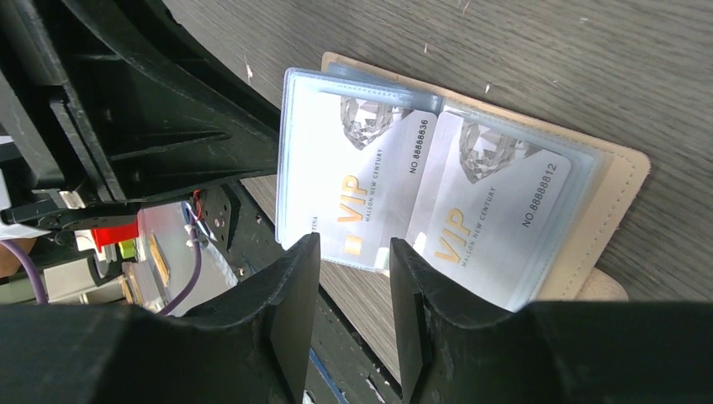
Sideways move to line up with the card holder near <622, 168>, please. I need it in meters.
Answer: 0.085 metres to the right
